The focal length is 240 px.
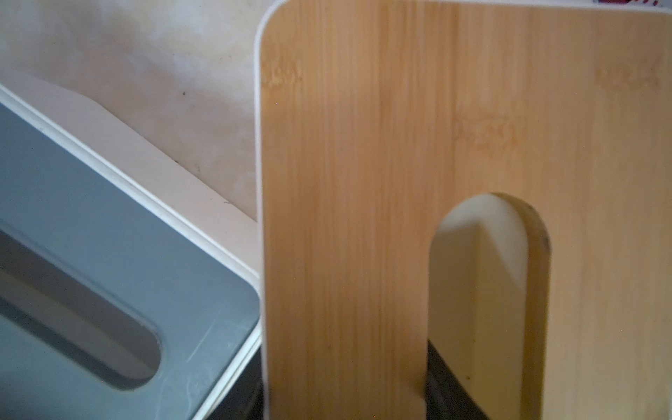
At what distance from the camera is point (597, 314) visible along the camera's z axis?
77mm

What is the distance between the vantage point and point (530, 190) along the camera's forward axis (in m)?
0.073

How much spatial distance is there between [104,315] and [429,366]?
134 millimetres

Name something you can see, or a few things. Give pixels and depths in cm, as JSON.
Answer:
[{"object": "corner box", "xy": [363, 146], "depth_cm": 6.7}]

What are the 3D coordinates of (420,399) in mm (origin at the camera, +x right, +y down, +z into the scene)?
(24, 53, 69)

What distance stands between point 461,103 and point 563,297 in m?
0.067

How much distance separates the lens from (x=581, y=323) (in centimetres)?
7.7

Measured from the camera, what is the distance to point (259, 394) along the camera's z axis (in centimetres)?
6.6

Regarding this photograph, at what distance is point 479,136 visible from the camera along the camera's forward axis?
0.232 ft

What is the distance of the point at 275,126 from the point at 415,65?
43mm

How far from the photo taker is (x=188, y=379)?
106mm

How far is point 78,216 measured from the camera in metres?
0.101

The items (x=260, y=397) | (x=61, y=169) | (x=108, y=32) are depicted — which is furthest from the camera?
(x=108, y=32)

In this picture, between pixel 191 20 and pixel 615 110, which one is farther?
pixel 191 20

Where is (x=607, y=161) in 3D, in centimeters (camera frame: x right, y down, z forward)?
(8.7, -1.3, 7.6)

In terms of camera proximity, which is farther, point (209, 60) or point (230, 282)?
point (209, 60)

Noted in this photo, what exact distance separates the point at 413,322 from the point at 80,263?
137mm

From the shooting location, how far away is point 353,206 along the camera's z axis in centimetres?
6.6
